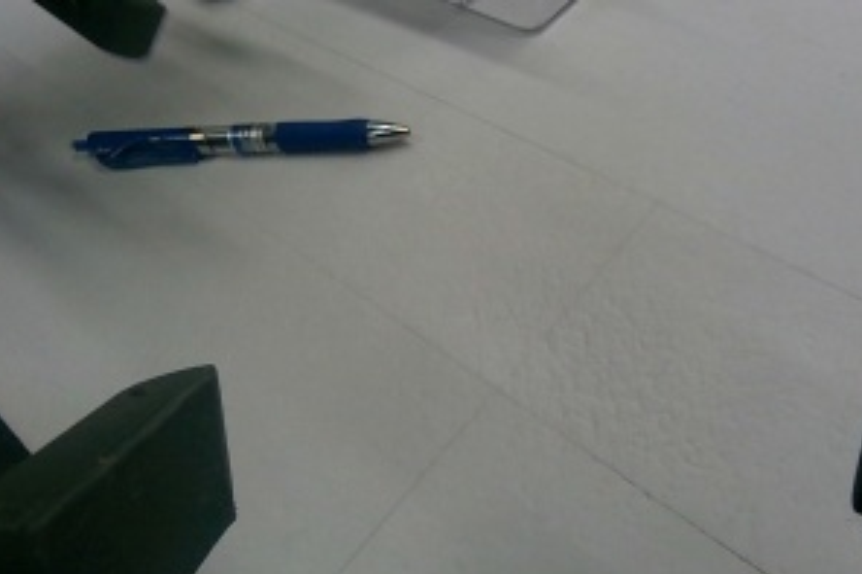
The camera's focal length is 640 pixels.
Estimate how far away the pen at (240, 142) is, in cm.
27.7
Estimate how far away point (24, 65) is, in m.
0.32
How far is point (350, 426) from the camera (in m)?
0.20
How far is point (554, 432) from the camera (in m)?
0.19
